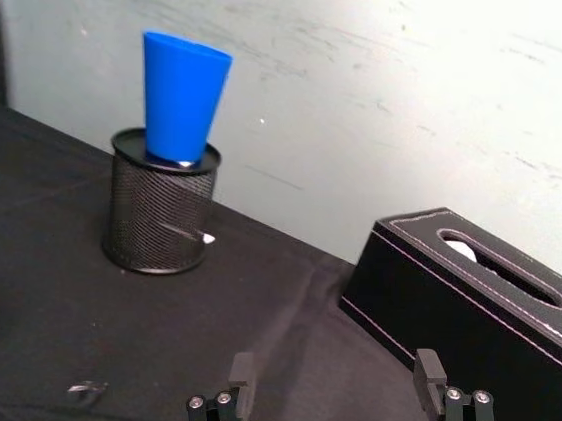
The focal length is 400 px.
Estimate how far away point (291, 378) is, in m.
0.278
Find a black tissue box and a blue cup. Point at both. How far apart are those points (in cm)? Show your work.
Black tissue box: at (514, 331), depth: about 26.1 cm
Blue cup: at (185, 71), depth: about 26.1 cm
Difference across the image: about 27.9 cm
Depth difference = 26.1 - 26.1 = 0.0 cm
Straight-line distance = sqrt(difference across the image^2 + depth difference^2) = sqrt(27.9^2 + 0.0^2) = 27.9 cm
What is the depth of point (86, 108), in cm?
81.6
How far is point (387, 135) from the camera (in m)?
0.626
